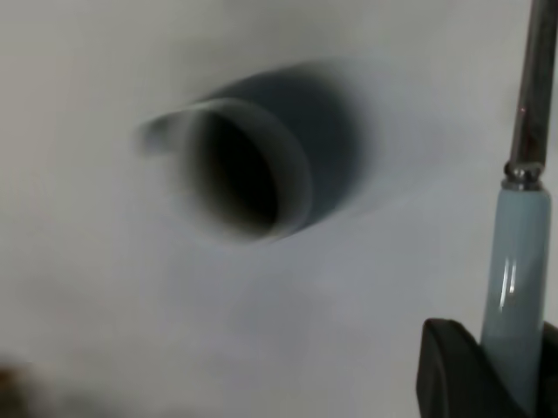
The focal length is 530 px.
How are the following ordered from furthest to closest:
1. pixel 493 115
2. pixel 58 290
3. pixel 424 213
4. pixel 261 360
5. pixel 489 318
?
1. pixel 58 290
2. pixel 261 360
3. pixel 424 213
4. pixel 493 115
5. pixel 489 318

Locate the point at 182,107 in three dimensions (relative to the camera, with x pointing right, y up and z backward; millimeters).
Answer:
(-67, 78, -387)

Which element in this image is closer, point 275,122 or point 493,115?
point 493,115

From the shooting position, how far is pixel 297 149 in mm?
345

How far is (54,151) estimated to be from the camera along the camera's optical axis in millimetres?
483

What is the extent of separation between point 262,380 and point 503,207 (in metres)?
0.382

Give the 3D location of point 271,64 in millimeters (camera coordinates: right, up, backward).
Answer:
(-2, 95, -338)

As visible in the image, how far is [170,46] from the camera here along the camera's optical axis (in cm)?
37.1

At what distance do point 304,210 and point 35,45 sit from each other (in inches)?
10.42

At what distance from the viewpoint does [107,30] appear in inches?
15.49

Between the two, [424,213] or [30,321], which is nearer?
[424,213]

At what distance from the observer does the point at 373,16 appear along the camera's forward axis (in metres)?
0.296

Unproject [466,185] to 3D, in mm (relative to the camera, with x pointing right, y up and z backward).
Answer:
(110, 16, -306)

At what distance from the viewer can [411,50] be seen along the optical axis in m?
0.293

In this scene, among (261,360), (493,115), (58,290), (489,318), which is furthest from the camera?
(58,290)

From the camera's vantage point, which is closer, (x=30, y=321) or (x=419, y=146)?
(x=419, y=146)

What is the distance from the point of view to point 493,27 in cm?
27.0

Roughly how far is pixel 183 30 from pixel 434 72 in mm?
171

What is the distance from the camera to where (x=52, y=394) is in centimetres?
67.2

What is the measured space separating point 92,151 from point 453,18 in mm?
311

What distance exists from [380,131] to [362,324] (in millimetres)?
145

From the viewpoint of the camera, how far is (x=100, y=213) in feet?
1.593

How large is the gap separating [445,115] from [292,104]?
9.7 cm
